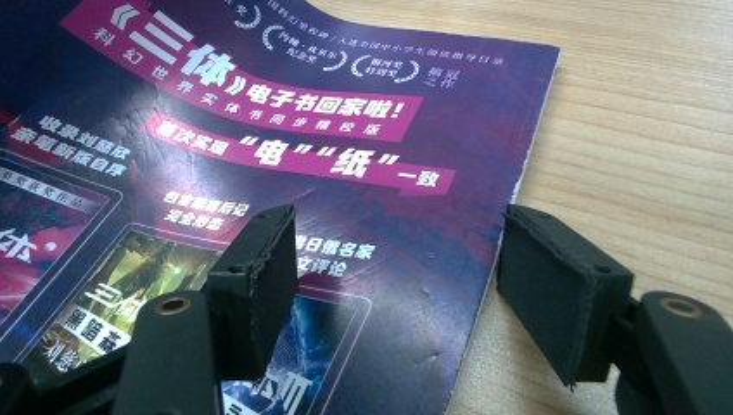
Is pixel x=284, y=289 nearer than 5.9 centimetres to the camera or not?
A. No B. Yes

A

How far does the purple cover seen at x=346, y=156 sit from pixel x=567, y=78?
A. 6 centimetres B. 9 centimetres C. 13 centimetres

B

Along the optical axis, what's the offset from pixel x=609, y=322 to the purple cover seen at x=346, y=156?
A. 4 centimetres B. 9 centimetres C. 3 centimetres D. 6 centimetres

D

